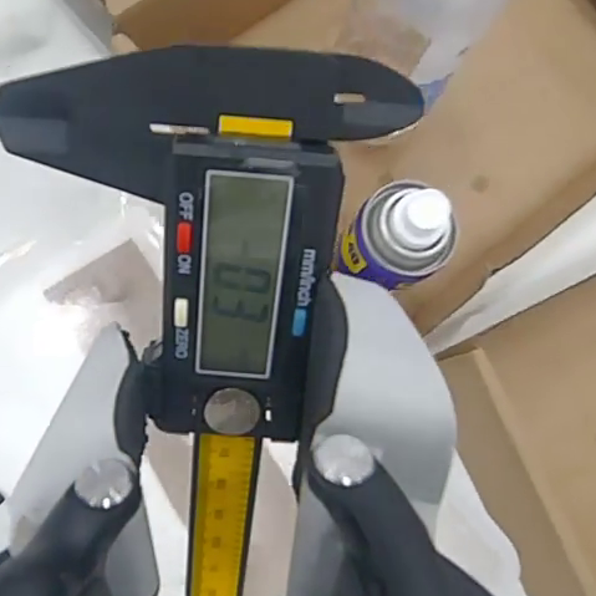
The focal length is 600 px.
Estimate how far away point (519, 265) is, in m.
0.362
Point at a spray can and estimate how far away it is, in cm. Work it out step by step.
Pixel: (397, 240)
Endpoints: (355, 217), (450, 253)
Apparent size = sqrt((450 - 355)^2 + (253 - 217)^2) = 102 px
Actual size ≈ 4.3 cm
Distance from the camera = focal length * actual size / apparent size = 600 * 4.3 / 102 = 25.3 cm
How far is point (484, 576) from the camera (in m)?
0.332
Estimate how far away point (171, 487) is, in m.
0.324
